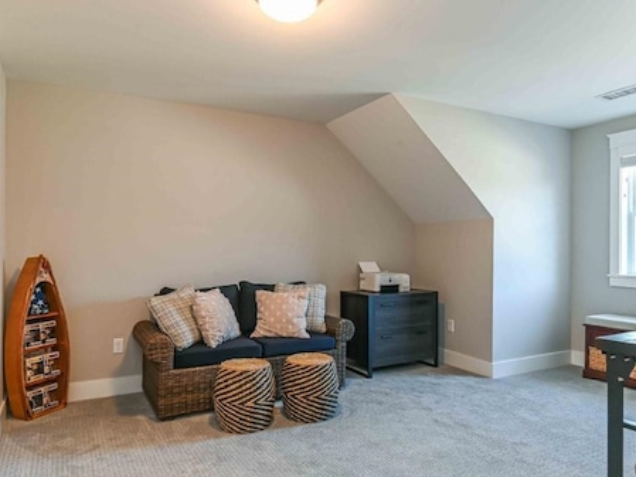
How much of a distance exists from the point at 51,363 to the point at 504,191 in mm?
4050

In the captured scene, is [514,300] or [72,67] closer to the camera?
[72,67]

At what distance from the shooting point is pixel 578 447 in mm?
2802

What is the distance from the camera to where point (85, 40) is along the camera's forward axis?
2.90 m

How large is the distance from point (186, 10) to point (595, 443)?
3408mm

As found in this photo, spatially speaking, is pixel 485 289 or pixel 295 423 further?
pixel 485 289

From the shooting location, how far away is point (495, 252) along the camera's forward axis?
441cm

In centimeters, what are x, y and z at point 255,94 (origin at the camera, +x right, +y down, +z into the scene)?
(-50, -117, 389)

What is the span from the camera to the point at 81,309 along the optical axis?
3768mm

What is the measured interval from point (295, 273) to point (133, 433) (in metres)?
2.08

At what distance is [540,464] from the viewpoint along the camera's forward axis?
102 inches

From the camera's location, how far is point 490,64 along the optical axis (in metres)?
3.24

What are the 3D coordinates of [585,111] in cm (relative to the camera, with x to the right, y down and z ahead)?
(241, -115, 429)

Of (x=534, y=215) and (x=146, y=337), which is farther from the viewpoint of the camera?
(x=534, y=215)

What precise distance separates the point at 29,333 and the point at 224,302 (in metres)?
1.36

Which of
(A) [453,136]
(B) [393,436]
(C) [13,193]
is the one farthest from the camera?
(A) [453,136]

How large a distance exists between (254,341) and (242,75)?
2002 mm

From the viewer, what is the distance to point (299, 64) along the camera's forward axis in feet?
10.7

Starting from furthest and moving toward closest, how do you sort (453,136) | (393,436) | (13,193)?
1. (453,136)
2. (13,193)
3. (393,436)

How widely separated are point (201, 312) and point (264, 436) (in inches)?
42.3

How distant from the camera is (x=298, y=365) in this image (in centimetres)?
331

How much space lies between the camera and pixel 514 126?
4603mm

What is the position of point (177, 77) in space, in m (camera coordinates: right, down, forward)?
(-1.02, -1.18, 3.51)
